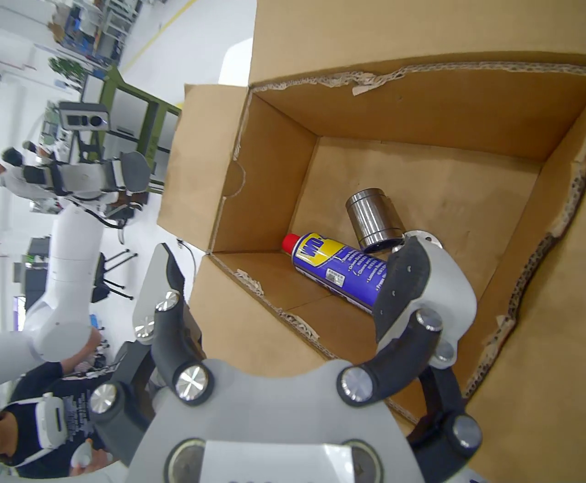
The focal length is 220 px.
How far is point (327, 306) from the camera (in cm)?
25.8
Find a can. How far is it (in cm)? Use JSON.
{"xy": [334, 268], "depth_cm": 27.4}
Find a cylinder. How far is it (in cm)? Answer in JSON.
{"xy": [372, 220], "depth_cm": 25.8}
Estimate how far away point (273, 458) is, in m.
0.04
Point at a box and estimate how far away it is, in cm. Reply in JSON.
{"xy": [412, 120], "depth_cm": 21.3}
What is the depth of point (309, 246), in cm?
30.6
